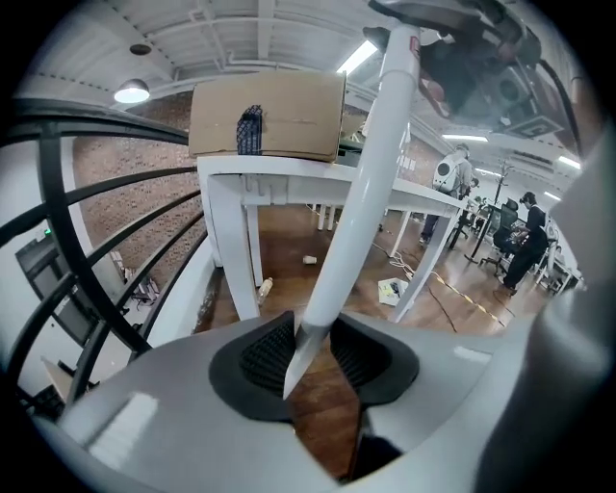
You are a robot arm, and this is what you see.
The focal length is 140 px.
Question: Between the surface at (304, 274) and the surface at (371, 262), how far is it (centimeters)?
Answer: approx. 70.6 centimeters

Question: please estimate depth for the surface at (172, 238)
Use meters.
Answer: approx. 0.632 meters

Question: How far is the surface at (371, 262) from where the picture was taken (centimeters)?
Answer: approx. 137.8 centimeters

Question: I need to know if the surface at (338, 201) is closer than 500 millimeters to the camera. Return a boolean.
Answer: true

